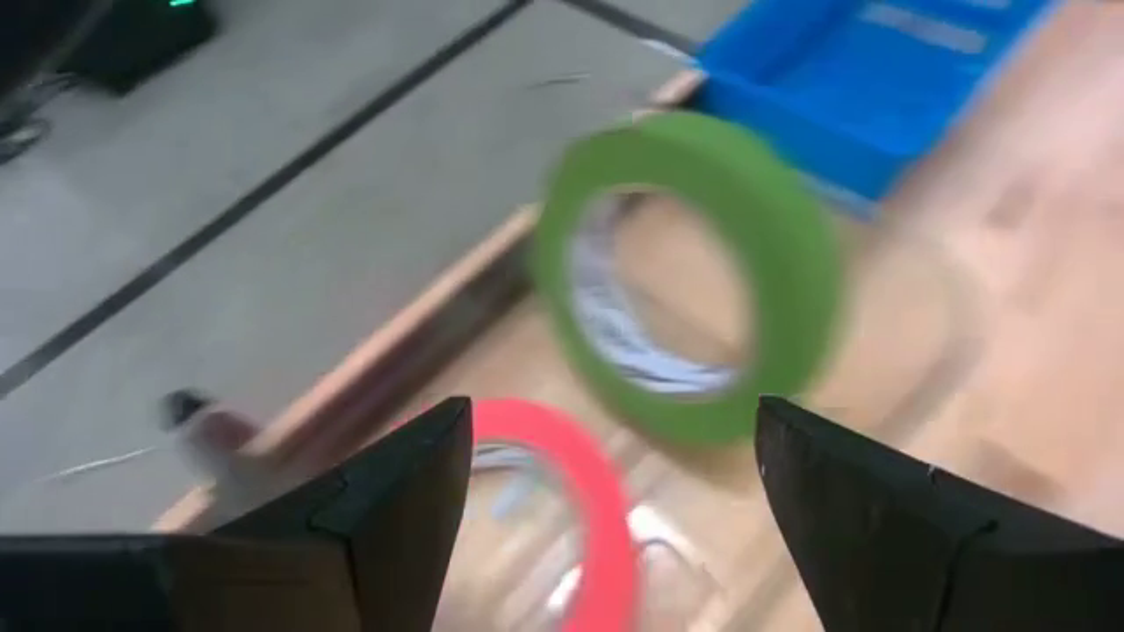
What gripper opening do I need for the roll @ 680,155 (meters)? 0.111
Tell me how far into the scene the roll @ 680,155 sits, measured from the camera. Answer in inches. 6.6
